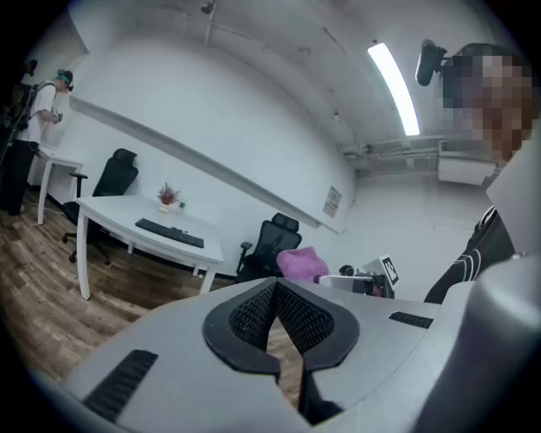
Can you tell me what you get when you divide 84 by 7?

Dividing 84 by 7 gives 12.

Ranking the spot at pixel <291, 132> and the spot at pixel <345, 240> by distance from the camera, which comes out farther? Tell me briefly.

That's the spot at pixel <345, 240>.

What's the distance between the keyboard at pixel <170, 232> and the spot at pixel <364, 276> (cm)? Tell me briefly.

About 94 cm apart.

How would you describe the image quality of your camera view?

Slightly soft, with wide-angle distortion

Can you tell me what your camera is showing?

A tilted fisheye view of a white-walled room with a wooden floor, a white desk, black office chairs and people, seen past a gray gripper with black jaws.

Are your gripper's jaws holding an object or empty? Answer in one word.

Empty

